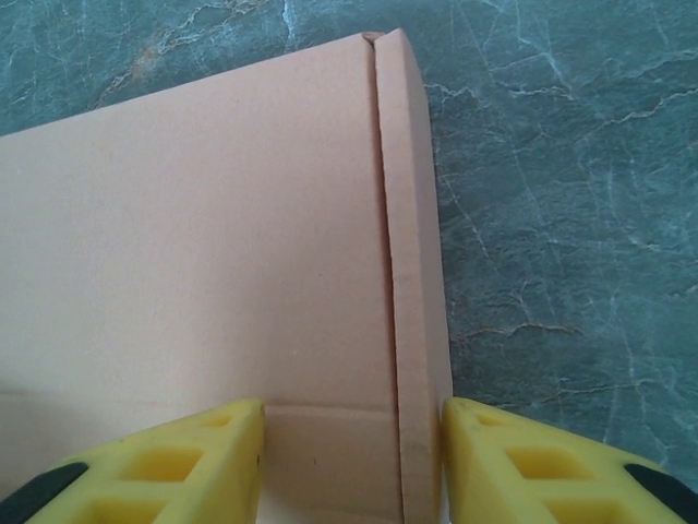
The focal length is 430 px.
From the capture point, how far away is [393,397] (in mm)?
82

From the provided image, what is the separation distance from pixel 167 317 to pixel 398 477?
0.065 metres

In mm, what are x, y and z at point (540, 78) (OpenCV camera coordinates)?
(50, -48, 113)

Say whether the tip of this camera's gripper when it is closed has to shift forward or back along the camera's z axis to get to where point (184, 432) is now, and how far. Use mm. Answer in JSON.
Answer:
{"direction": "back", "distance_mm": 20}

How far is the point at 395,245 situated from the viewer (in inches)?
3.25

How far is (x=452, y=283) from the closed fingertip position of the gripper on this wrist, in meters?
0.048

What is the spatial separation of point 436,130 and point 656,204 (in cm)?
5.9

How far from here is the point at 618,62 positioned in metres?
0.107

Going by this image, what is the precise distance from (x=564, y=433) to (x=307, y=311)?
0.053 meters

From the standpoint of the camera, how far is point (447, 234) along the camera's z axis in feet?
0.397

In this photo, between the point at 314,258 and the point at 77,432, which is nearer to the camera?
the point at 314,258

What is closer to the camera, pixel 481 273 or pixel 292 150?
pixel 292 150

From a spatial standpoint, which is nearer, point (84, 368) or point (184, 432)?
point (184, 432)

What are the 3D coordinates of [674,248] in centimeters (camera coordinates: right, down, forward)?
(7.7, -0.2, 10.2)

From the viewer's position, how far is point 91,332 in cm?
11.4

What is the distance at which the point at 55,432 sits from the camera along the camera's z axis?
12.0 cm

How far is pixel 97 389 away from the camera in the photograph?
0.372 feet

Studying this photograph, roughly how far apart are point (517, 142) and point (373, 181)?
0.053 m

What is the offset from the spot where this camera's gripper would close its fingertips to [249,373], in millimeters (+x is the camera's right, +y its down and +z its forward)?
(-24, -10, 1)

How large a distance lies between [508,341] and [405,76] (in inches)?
2.88

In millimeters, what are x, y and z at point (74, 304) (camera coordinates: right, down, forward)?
(-77, 13, 117)

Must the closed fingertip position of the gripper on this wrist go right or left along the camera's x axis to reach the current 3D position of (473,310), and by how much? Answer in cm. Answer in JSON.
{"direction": "right", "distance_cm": 3.3}

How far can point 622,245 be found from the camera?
4.16 inches

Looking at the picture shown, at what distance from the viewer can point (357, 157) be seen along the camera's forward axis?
86 millimetres
